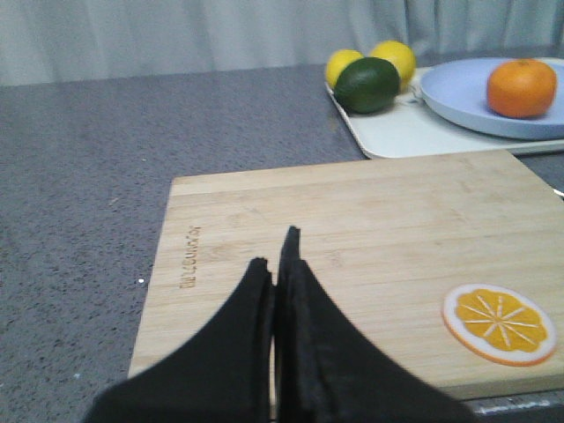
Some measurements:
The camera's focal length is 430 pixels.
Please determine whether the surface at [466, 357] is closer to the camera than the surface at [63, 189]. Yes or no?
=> yes
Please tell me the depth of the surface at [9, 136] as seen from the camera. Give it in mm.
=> 558
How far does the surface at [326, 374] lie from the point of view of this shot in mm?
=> 66
